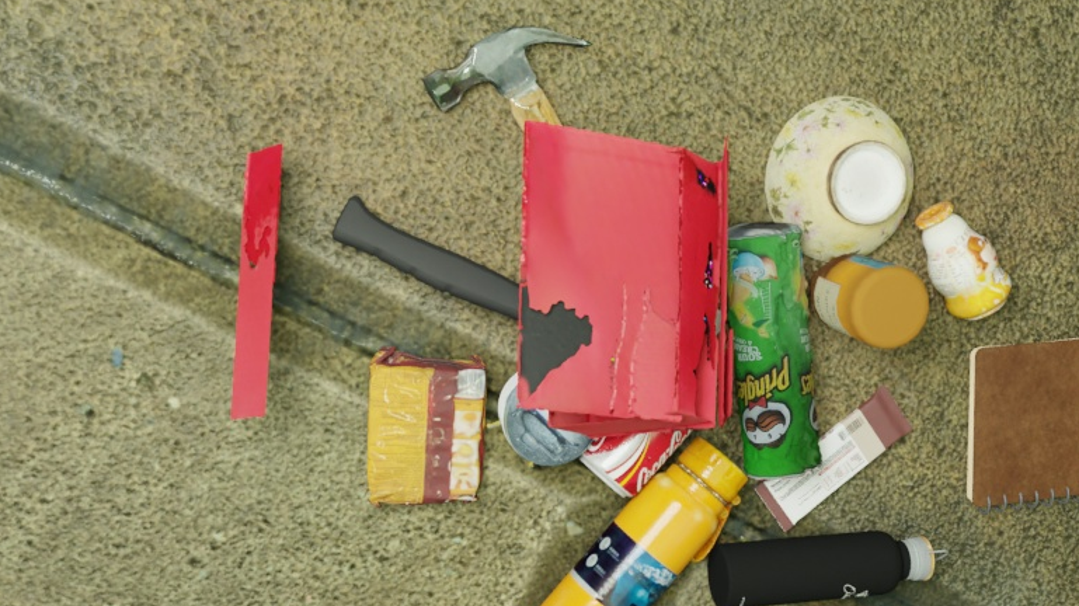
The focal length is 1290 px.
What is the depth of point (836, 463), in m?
1.204
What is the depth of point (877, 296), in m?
1.067
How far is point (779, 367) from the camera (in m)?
1.097
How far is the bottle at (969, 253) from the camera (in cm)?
117.3
